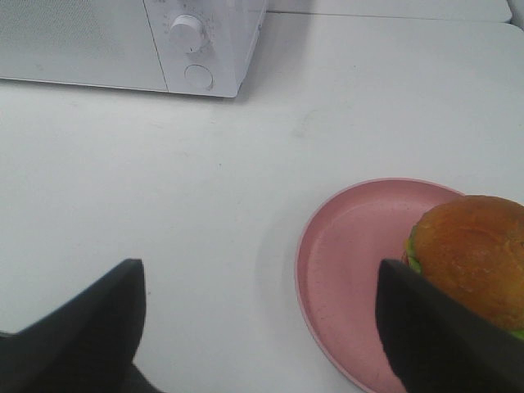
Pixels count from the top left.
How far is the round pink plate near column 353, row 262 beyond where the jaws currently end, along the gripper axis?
About 9.0 in.
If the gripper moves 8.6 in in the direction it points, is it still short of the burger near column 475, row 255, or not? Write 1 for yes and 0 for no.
0
